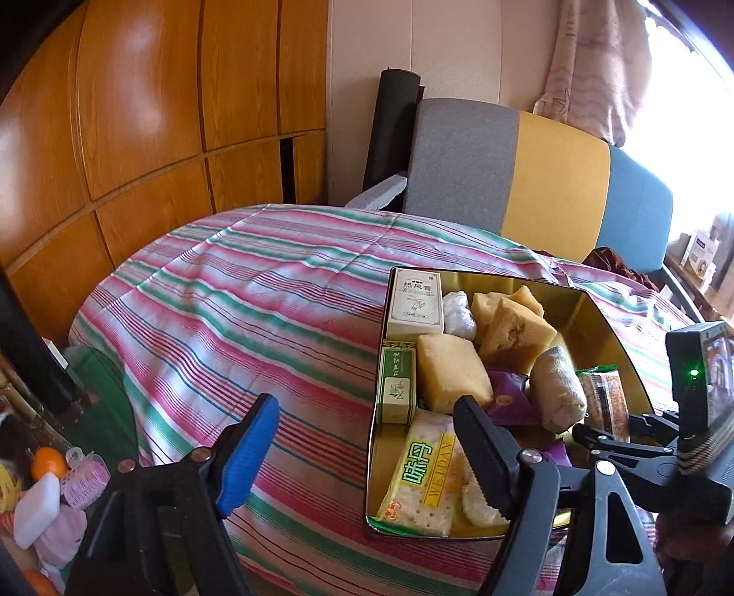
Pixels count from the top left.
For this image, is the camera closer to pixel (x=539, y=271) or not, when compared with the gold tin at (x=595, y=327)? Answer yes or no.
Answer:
No.
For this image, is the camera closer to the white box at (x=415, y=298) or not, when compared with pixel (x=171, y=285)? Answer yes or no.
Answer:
Yes.
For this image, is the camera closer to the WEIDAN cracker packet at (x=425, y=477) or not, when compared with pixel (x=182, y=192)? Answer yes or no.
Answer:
Yes.
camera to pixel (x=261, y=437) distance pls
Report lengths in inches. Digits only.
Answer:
3.6
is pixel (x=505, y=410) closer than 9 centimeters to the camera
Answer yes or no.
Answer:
No.
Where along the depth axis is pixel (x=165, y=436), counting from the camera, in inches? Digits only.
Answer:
7.6
